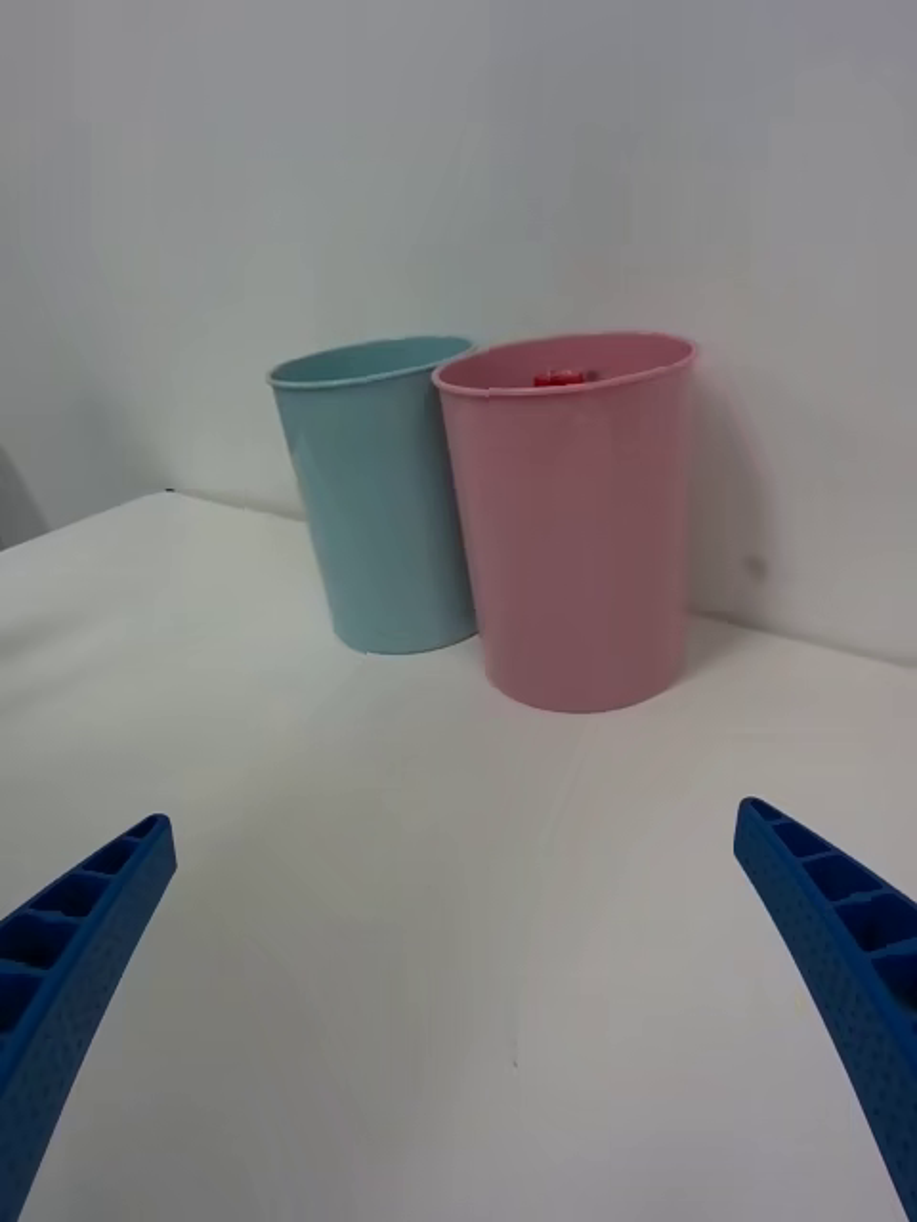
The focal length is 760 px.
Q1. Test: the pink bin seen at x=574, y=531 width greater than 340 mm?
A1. no

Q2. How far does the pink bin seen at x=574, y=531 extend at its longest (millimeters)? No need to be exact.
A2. 265

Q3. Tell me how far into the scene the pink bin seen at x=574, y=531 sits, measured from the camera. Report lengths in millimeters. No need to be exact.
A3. 449

